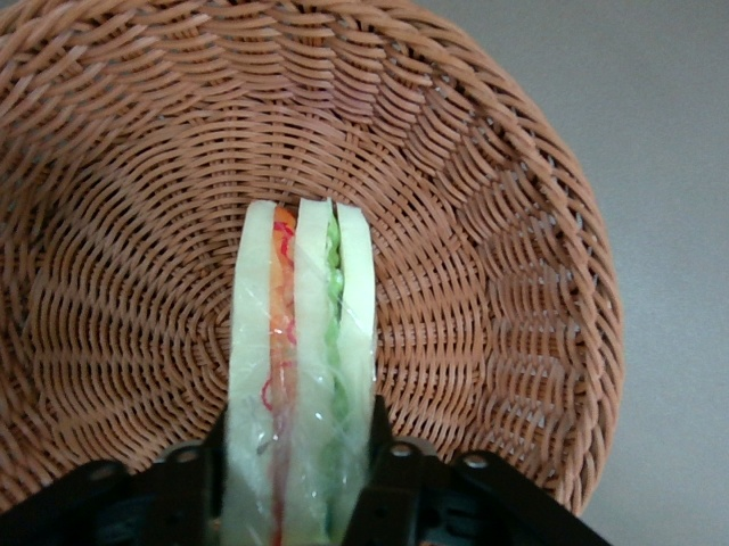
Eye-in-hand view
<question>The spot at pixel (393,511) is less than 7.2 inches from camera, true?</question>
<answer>yes</answer>
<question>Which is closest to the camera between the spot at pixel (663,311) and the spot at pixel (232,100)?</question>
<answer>spot at pixel (232,100)</answer>
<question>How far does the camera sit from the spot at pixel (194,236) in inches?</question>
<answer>8.0</answer>
